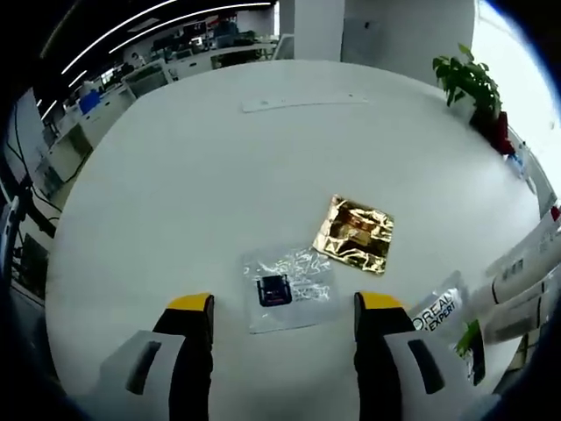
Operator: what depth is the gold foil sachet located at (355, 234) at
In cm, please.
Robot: About 14.6 centimetres.
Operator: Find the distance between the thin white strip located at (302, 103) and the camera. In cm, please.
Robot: About 30.2 centimetres.
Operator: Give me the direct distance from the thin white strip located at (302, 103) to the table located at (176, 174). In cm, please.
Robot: About 25.1 centimetres.
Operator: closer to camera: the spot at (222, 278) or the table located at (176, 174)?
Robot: The spot at (222, 278).
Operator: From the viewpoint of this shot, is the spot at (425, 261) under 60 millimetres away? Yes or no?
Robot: No.
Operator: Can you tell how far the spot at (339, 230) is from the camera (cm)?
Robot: About 14.9 centimetres.
